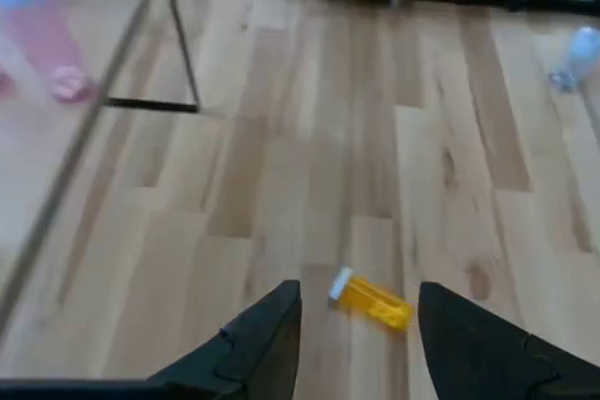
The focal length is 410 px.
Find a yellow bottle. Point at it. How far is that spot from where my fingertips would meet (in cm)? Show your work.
Where the fingertips would meet: at (368, 302), depth ≈ 11.0 cm
Yellow bottle: at (368, 300), depth ≈ 31.9 cm
Forward = object depth − fingertip depth = 31.9 − 11.0 = 20.9 cm
Right of the fingertips ≈ 2.0 cm
Down from the fingertips ≈ 3.6 cm
Distance = √(forward² + right² + down²) = √(20.9² + 2.0² + 3.6²) = 21.3 cm
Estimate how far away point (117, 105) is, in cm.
41.4
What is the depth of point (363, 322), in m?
0.322
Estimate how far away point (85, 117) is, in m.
0.215
